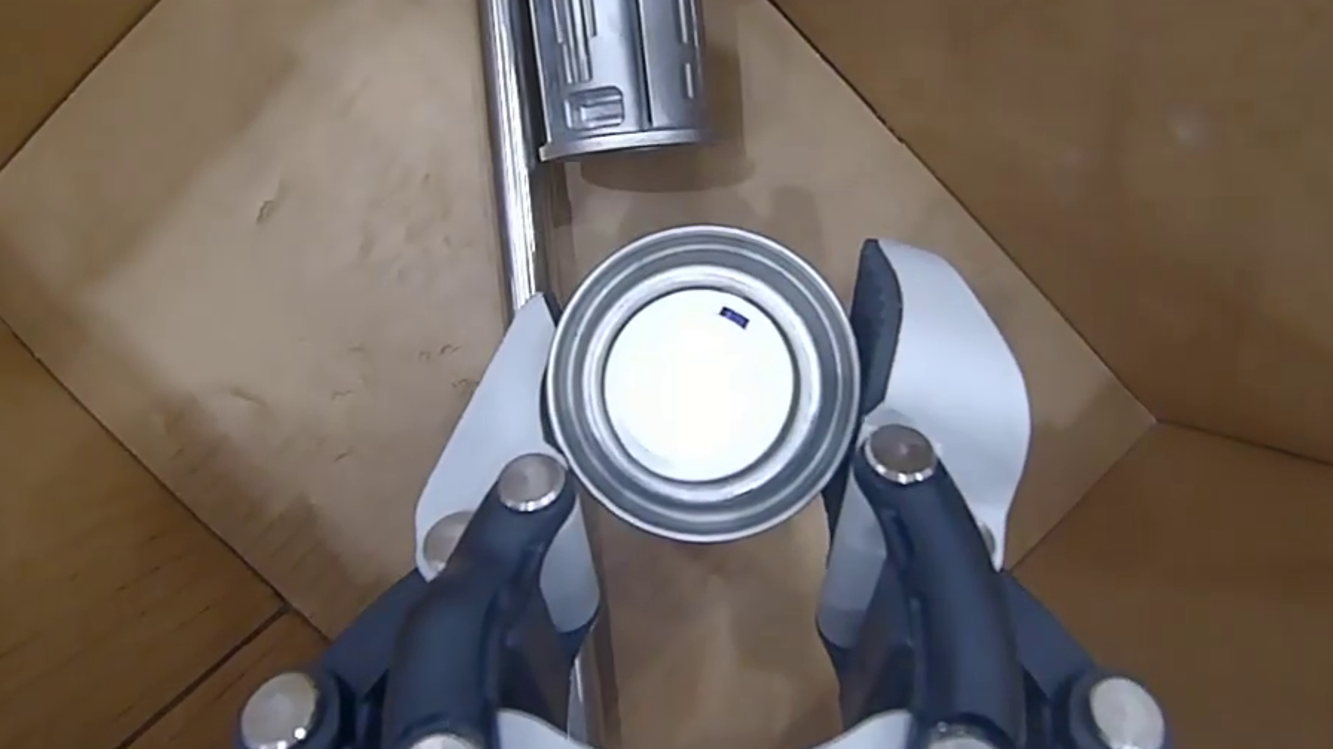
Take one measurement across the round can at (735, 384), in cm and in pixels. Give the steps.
Real size: about 4.0 cm
Edges: (546, 384), (859, 384)
Size in the image = 859 - 546 = 313 px
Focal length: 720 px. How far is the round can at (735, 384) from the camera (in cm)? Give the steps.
Depth = focal length * real size / size in the image = 720 * 4.0 / 313 = 9.2 cm
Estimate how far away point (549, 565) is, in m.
0.08
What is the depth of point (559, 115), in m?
0.16
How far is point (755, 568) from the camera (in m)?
0.21
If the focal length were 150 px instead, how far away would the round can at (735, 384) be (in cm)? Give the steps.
Depth = focal length * real size / size in the image = 150 * 4.0 / 313 = 1.9 cm
